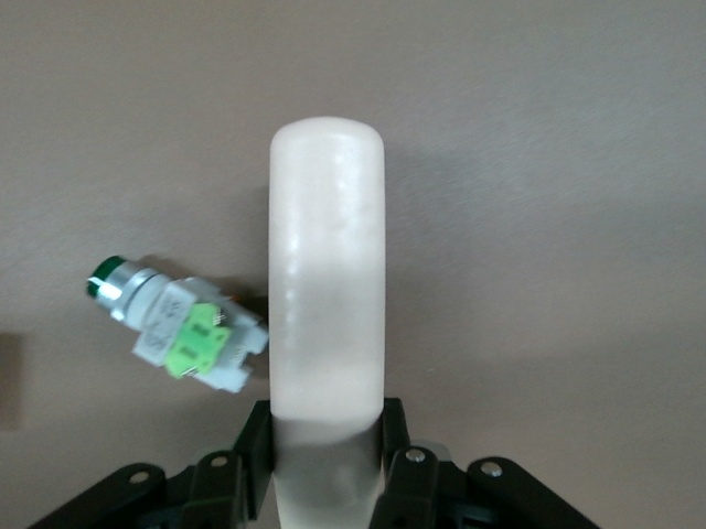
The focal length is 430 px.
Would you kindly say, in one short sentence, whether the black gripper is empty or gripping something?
The gripper is gripping something between its fingers.
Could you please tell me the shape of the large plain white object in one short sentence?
It is a long cylinder with a rounded end.
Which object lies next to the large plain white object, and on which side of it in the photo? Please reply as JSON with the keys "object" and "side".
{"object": "white-and-green component", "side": "left"}
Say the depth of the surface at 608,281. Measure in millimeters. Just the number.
203
